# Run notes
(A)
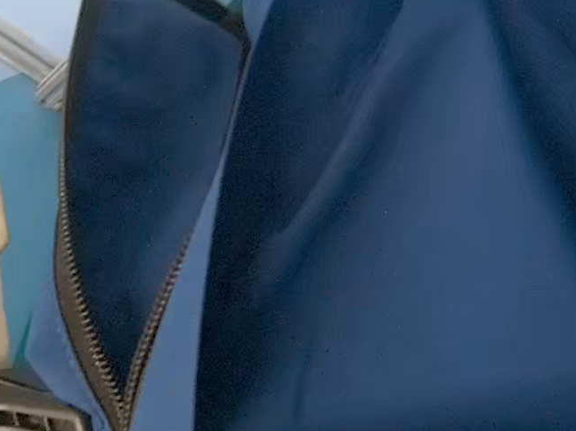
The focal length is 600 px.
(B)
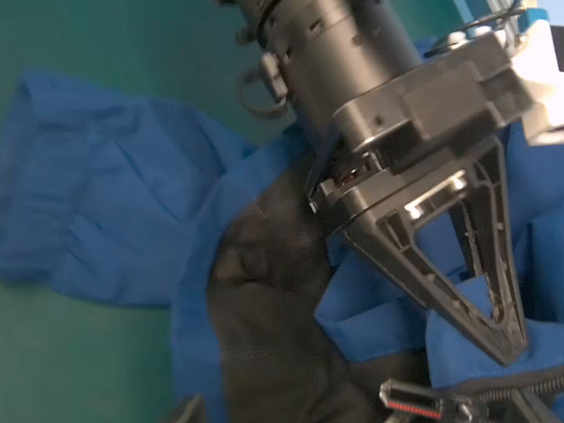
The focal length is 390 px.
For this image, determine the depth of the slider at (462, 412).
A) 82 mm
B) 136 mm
B

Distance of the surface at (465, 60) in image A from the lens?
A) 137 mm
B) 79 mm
A

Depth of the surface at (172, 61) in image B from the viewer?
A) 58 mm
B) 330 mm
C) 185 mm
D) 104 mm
B

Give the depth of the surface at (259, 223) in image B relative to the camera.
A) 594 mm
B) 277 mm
B

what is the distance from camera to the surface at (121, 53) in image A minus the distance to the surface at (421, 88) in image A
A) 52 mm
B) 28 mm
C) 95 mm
B

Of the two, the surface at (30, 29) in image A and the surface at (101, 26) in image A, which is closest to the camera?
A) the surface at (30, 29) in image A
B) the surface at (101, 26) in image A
B

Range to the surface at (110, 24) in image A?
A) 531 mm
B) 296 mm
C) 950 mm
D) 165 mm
D

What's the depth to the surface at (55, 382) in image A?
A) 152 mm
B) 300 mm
A

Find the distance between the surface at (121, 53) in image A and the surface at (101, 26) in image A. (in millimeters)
9 mm.

